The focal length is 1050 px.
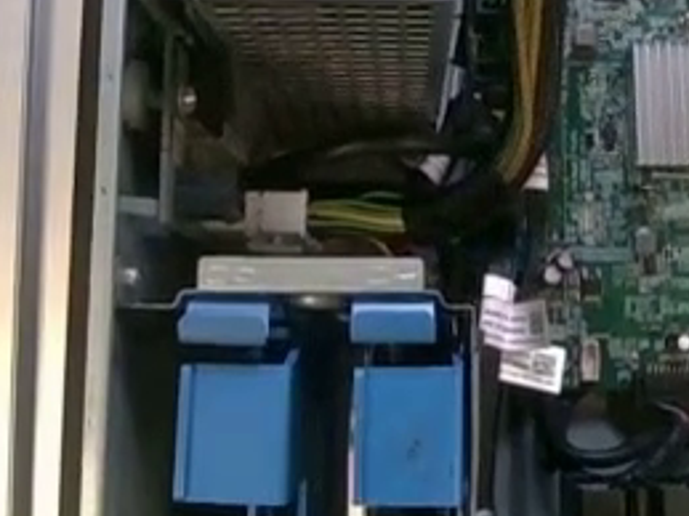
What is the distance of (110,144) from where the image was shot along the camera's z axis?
7.72 inches

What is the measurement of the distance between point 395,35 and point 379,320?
66 mm

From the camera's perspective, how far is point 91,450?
0.629ft

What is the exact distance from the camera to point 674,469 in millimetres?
327

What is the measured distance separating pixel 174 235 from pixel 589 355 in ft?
0.523

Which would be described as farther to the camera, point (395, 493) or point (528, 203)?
point (528, 203)

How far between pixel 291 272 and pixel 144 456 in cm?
5.0

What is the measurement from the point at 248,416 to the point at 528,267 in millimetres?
111

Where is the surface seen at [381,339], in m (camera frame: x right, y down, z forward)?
(0.007, 0.015, 0.201)

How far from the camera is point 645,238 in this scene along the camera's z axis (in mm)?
336

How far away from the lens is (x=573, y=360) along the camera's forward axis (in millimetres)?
335

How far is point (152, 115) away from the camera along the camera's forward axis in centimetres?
22.0

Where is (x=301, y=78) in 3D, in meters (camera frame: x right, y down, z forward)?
(-0.011, -0.046, 0.268)

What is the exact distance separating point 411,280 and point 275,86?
93 mm

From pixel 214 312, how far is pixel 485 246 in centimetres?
10.5

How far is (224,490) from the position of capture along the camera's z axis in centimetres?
20.5

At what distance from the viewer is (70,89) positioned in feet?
1.237

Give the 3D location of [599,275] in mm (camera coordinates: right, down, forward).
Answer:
(83, 5, 338)

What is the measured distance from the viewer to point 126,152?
201mm
